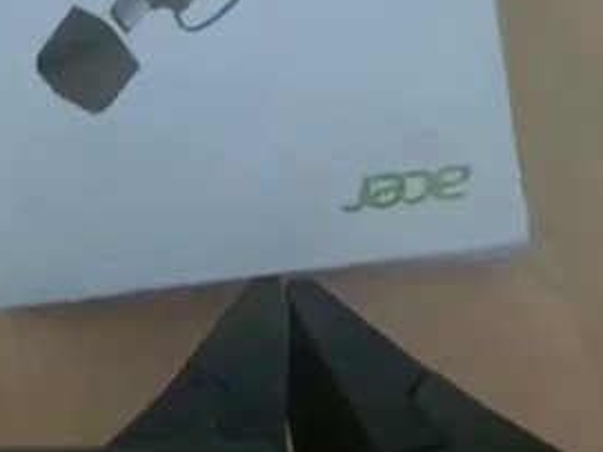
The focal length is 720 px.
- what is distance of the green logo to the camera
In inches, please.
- 4.4 inches.
